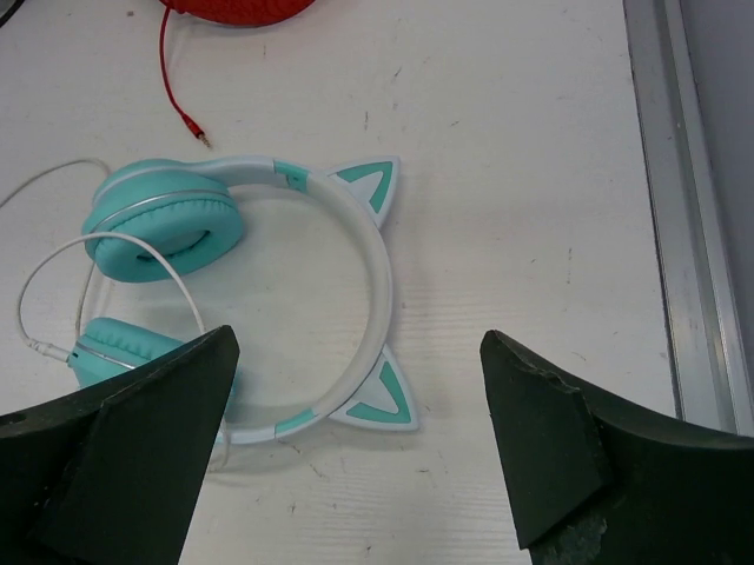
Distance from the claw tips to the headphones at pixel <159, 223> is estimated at 16.7 centimeters.
